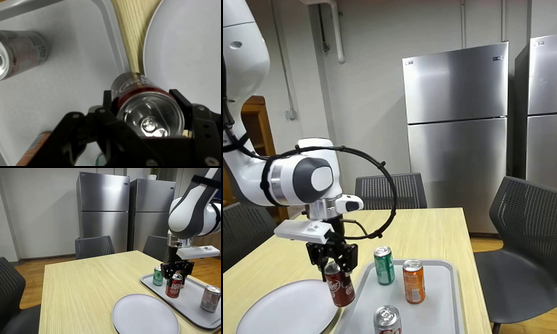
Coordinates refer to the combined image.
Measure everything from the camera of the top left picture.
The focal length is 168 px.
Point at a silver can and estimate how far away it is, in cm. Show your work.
Pixel: (25, 51)
Endpoints: (4, 30), (4, 79)
Apparent span = 79 - 30 = 49 px
Actual span ~ 5.6 cm
Depth = focal length * actual span / apparent span = 168 * 5.6 / 49 = 19.2 cm
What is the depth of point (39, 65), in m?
0.26
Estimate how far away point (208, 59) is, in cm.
27.0
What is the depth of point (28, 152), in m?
0.26
